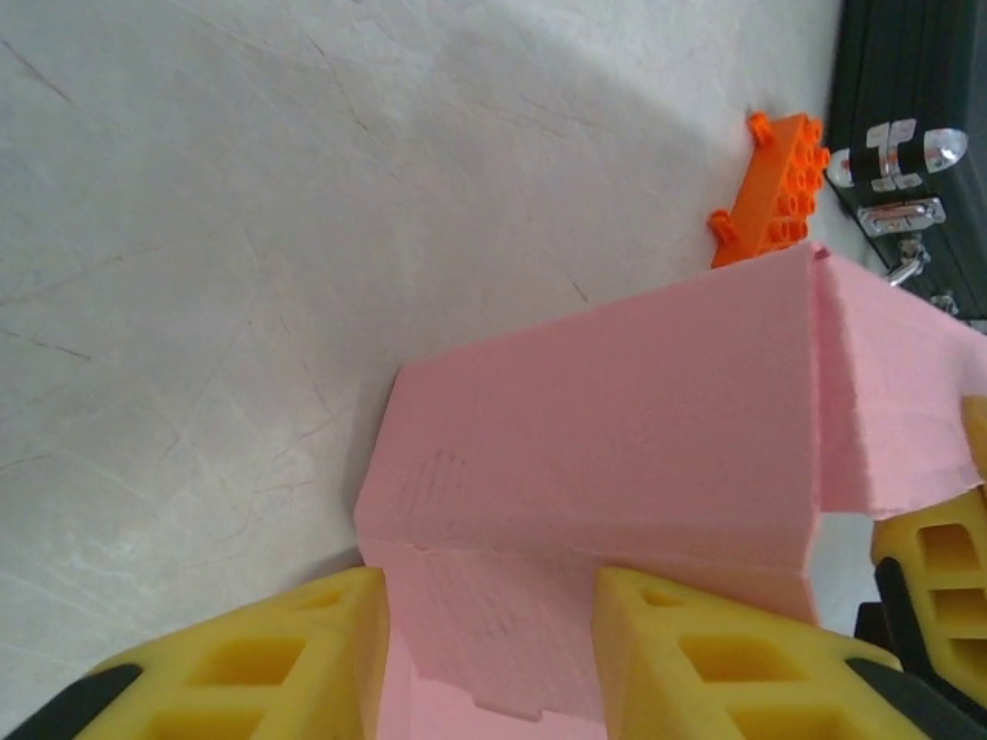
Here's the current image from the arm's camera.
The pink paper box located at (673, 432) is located 3.8 centimetres from the end effector's fingertips.
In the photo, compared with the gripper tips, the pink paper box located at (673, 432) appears higher.
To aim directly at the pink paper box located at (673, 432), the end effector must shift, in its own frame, up.
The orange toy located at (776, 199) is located 24.4 centimetres from the end effector's fingertips.
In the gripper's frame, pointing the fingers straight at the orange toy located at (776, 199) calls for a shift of 13.0 centimetres to the right and 2.4 centimetres up.
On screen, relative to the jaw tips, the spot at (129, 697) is lower.
